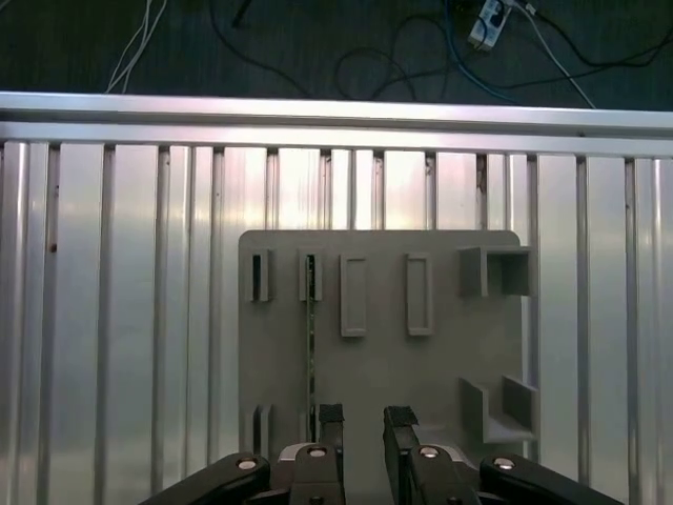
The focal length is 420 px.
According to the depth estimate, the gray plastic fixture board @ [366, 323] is 298 mm from the camera.
